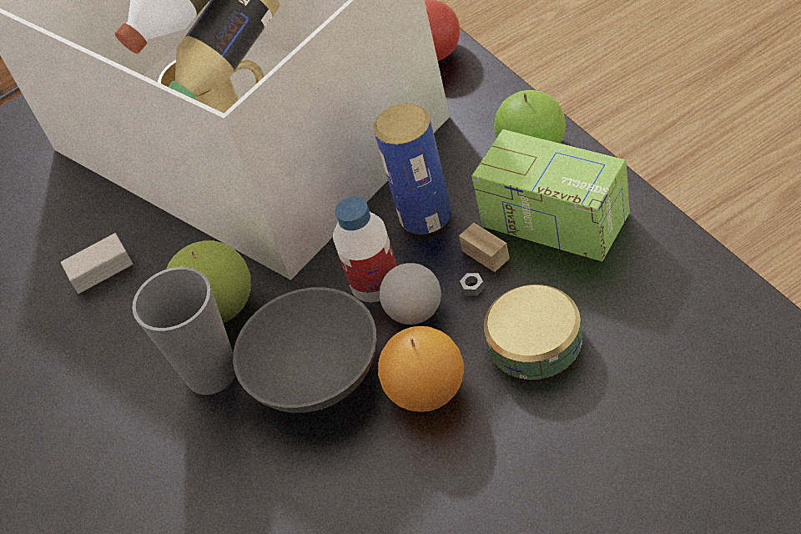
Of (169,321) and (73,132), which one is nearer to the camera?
(169,321)

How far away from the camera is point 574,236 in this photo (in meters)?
1.121

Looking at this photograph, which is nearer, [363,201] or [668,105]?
[363,201]

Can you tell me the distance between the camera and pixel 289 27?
1374 mm

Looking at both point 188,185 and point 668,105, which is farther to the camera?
point 668,105

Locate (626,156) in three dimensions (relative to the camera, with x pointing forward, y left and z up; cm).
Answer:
(243.0, -45.5, 22.3)

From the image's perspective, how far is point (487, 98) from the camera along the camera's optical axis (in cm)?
130.3

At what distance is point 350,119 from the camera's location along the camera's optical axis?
116.2 centimetres

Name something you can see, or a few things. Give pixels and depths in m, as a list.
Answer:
- bowl [305, 350]: 1.124 m
- bottle [362, 248]: 1.094 m

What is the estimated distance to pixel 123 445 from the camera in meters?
1.100

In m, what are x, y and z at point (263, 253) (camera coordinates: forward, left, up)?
(1.187, 0.135, 0.014)

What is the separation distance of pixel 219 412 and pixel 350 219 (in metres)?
0.214

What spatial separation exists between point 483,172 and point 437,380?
22.2 cm

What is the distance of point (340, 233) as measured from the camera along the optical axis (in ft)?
3.597

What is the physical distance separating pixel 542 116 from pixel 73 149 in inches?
20.77

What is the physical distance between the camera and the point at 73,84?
1.201 meters

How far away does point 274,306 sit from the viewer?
111.9 centimetres

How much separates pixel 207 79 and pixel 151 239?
17.8 centimetres
